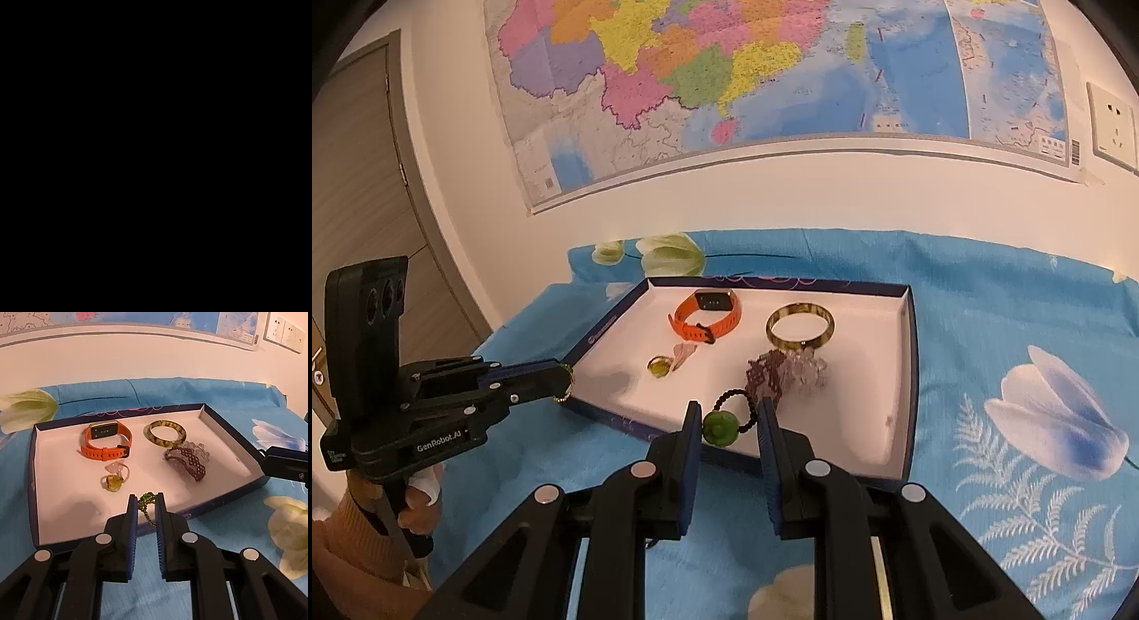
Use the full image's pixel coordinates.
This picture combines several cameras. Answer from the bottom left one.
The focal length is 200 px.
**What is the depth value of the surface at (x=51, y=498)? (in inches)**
7.8 in

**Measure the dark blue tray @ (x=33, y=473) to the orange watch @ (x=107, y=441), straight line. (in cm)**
11.9 cm

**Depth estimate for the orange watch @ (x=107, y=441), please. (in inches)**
11.1 in

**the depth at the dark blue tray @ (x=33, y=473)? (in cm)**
19.4 cm

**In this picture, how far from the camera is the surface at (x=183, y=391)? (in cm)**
40.5 cm

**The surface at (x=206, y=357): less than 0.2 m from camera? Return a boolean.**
False

